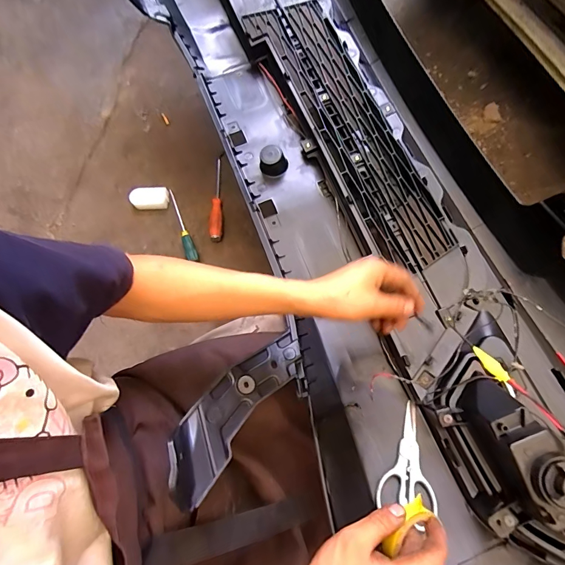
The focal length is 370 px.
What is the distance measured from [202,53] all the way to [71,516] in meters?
0.882

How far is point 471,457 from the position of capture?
0.469 meters

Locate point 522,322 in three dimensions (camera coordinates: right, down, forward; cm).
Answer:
(34.7, 5.8, 53.1)

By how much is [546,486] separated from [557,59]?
2.758ft

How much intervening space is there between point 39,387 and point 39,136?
1.109m

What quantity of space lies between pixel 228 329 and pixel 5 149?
3.051ft

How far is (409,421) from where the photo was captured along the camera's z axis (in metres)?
0.520

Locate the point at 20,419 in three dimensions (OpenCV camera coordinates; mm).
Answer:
(-148, 77, 208)

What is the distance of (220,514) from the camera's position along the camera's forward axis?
1.408 ft

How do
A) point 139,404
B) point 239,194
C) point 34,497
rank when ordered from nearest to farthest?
point 34,497 < point 139,404 < point 239,194

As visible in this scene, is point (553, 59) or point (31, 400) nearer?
point (31, 400)

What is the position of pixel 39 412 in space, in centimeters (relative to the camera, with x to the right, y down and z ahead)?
(-14.5, 7.8, 21.9)

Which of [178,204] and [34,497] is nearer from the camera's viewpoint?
[34,497]

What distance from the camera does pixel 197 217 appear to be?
1019mm

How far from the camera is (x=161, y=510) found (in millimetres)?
384

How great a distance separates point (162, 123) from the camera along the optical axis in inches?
45.24

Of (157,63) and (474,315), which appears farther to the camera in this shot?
(157,63)

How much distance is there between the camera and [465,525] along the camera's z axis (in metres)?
0.460

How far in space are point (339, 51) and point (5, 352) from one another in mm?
756

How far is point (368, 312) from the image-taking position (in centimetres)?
39.2

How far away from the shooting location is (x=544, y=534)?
1.313ft

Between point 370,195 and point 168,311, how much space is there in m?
0.393

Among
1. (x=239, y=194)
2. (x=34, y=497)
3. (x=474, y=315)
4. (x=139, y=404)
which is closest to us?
(x=34, y=497)
